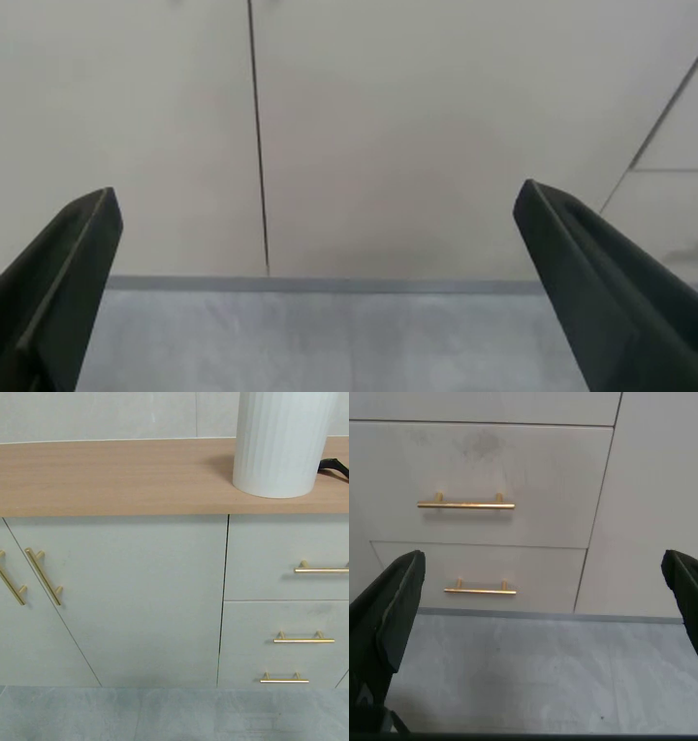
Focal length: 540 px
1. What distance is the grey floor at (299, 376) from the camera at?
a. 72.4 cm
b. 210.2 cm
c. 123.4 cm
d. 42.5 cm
a
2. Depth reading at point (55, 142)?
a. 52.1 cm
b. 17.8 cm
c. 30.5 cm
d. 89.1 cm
a
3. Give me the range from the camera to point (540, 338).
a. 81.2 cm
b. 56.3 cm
a
